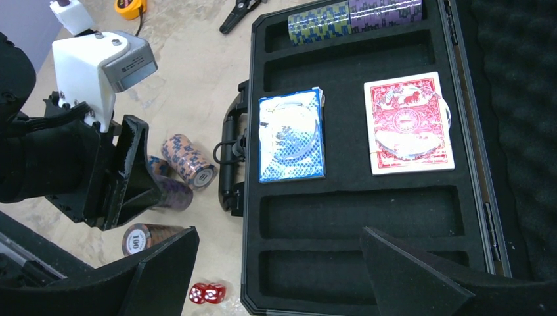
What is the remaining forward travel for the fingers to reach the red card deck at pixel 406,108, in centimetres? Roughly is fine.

13 centimetres ahead.

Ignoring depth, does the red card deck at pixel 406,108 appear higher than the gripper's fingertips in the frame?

Yes.

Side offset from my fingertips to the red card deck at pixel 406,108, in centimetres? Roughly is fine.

Around 11 centimetres right.

